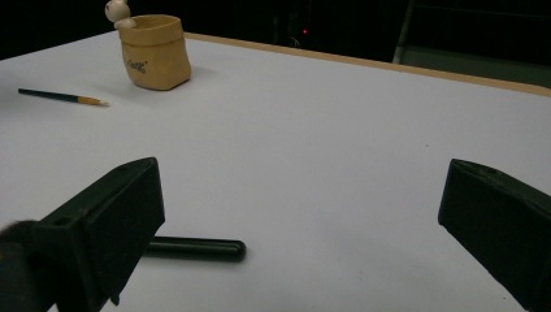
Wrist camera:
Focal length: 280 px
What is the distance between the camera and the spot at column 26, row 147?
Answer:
26.9 cm.
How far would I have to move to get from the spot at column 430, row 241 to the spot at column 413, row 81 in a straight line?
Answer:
About 26.7 cm.
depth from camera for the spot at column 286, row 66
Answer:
The spot at column 286, row 66 sits about 42.7 cm away.
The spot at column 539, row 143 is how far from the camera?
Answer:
25.5 cm.
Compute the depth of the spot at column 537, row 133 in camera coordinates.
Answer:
Maybe 26.8 cm.
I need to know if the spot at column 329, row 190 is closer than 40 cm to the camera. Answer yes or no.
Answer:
yes
